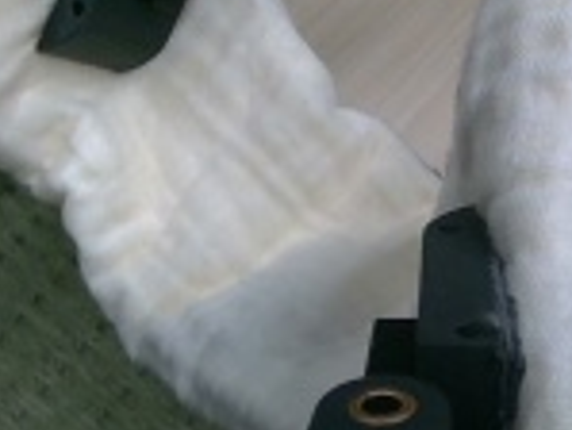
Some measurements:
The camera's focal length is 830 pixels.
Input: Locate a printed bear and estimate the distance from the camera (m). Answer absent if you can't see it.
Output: absent
Input: What's the z-distance of the surface at 117,132 from the camera? Give it in m. Number only.
Output: 0.173
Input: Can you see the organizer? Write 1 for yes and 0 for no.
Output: 0
Input: Give a pixel on any cloth, and its distance along the optical axis in m. Answer absent if you can't see it.
Output: 570,339, 0.085 m
